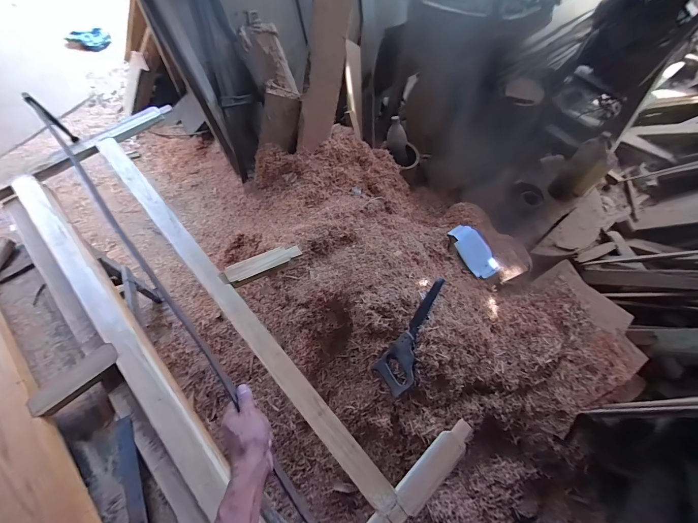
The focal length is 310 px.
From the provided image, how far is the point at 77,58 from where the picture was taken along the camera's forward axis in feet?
6.192

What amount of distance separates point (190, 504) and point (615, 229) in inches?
74.69

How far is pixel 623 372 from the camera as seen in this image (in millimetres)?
974

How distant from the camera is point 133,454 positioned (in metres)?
0.628

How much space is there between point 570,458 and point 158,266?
5.366 ft

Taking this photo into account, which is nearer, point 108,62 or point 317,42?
point 317,42

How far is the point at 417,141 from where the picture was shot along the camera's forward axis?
5.337ft

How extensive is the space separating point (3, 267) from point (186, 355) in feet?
1.888

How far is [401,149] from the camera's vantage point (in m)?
1.380

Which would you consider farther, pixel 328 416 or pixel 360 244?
pixel 360 244

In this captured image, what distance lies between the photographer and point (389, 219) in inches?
43.32

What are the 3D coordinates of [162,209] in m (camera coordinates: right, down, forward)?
(-0.508, -0.142, 0.833)

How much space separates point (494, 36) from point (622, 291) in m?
1.140

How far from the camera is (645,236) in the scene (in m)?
1.338

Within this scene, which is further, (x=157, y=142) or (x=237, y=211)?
(x=157, y=142)

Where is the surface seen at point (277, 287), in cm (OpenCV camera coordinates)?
(-24.1, 8.7, 103.3)

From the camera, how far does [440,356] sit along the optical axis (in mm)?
848

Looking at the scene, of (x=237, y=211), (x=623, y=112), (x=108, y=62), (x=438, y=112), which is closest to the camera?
(x=237, y=211)

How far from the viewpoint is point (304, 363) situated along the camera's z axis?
95.6 cm

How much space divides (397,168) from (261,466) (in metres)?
1.120

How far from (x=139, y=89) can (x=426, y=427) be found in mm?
2011

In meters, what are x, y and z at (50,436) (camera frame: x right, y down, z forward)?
(-0.586, 0.345, 0.601)

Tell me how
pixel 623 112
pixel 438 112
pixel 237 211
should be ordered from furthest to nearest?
pixel 623 112 > pixel 438 112 > pixel 237 211
